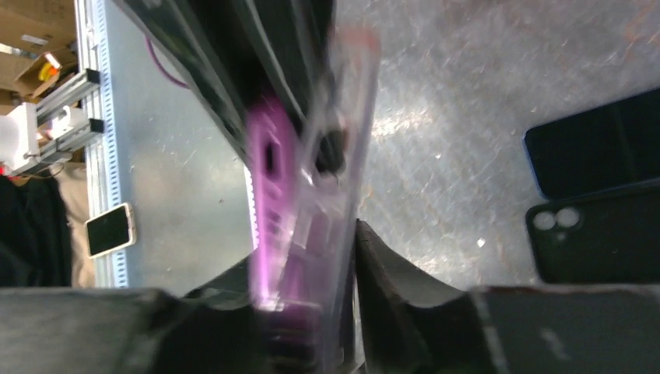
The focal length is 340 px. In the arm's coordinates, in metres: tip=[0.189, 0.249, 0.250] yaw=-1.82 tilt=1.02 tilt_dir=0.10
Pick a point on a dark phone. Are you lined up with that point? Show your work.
Dark phone: pixel (592, 149)
Spot straight below the gripper: (435, 212)
Offset right in the image ≈ 0.137 m
Offset up in the image ≈ 0.055 m
Image right, in the arm's axes = (cos(yaw), sin(yaw)) = (cos(-1.82), sin(-1.82)) = (-0.247, -0.969)
Image up, in the arm's axes = (-sin(yaw), cos(yaw)) = (0.969, -0.247)
Move = offset right × image right + offset up × image up = 0.137 × (-0.247, -0.969) + 0.055 × (0.969, -0.247) = (0.019, -0.146) m
New position = tip + move = (0.189, 0.249) + (0.019, -0.146) = (0.208, 0.103) m
Length of the move = √(0.019² + (-0.146)²) = 0.147 m
Lined up (within 0.02 m)? 0.147 ≥ 0.02, so no
